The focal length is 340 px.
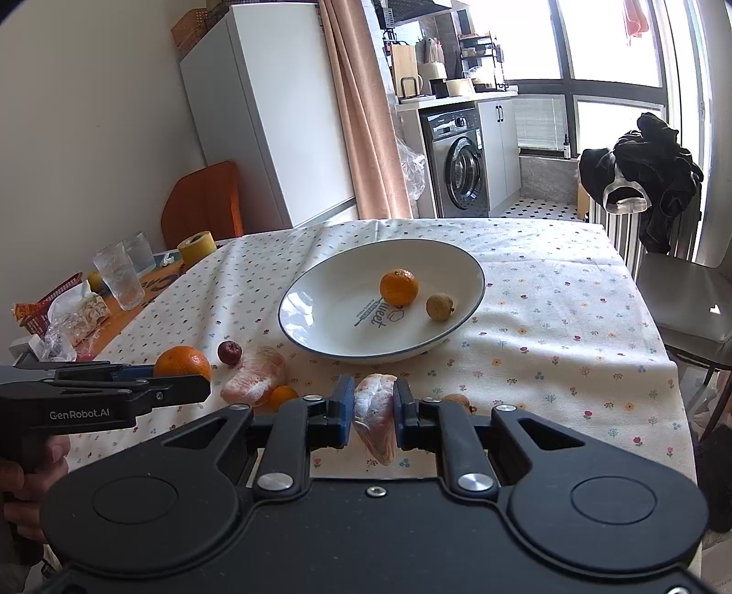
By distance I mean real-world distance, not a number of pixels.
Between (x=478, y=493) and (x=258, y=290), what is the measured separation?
1.528ft

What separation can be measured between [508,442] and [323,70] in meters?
1.369

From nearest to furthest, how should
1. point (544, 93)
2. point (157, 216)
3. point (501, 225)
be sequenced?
point (501, 225), point (157, 216), point (544, 93)

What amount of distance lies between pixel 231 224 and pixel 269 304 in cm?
84.1

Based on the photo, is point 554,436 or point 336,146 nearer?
point 554,436

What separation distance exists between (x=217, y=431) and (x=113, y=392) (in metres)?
0.101

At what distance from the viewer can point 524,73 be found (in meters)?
2.108

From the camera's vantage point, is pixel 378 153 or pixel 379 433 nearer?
pixel 379 433

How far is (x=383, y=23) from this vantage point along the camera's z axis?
1.287 metres

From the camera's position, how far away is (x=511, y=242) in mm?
443

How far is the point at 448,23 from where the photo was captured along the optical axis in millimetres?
2093

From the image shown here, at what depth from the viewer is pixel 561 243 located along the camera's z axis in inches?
16.27

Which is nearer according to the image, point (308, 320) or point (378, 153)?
point (308, 320)

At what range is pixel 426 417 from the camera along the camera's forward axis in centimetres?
9.8

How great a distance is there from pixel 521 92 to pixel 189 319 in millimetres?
2857

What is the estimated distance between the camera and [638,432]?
0.175m

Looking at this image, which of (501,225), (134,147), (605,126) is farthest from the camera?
(605,126)

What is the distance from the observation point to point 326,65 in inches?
42.17

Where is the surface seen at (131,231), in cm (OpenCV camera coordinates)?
(-103.9, -29.6, 115.2)

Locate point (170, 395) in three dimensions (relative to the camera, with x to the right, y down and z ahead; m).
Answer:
(-0.123, 0.056, 0.172)

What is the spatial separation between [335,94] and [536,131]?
199.6 centimetres

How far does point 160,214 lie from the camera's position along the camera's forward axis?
4.100 feet

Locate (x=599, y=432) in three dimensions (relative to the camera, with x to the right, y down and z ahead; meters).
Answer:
(0.157, 0.092, 0.189)
